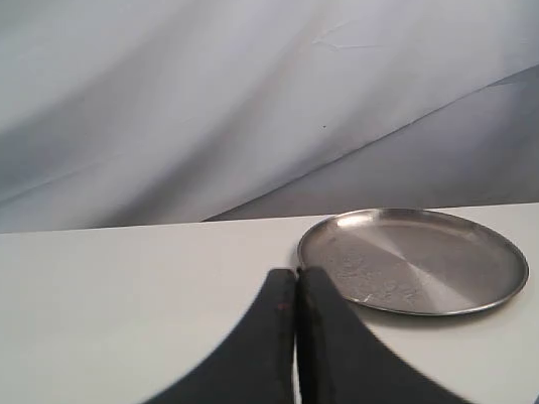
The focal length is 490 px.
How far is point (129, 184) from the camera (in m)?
0.693
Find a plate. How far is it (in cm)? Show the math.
Pixel: (415, 262)
Opposite edges: (297, 253), (529, 271)
Span in the image = sqrt((529 - 297)^2 + (271 - 253)^2) = 233 px
Real span ≈ 19.2 cm
Depth = focal length * real span / span in the image = 490 * 19.2 / 233 = 40.4 cm
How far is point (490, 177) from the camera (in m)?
0.794
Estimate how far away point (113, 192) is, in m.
0.692
